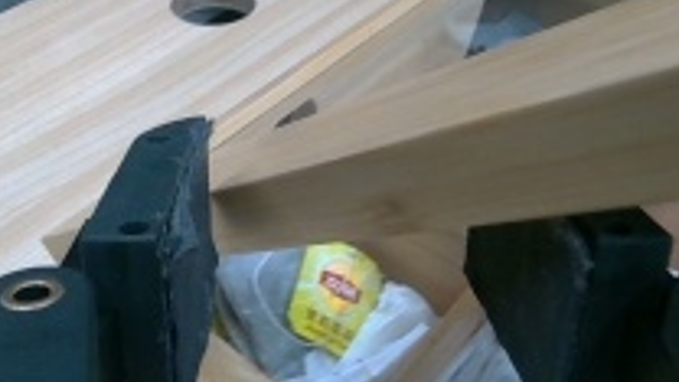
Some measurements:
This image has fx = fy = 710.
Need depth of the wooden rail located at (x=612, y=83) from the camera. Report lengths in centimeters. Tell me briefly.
Depth: 6.6 centimetres.
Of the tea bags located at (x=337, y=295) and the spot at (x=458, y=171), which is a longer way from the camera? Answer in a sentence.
The tea bags located at (x=337, y=295) are deeper.
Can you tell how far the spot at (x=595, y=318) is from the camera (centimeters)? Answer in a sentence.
The camera is 8.0 centimetres from the spot at (x=595, y=318).
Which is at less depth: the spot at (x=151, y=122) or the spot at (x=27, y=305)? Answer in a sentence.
The spot at (x=27, y=305) sits closer.
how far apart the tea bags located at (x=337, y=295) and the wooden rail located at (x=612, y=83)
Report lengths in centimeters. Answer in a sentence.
That's roughly 14.4 centimetres.
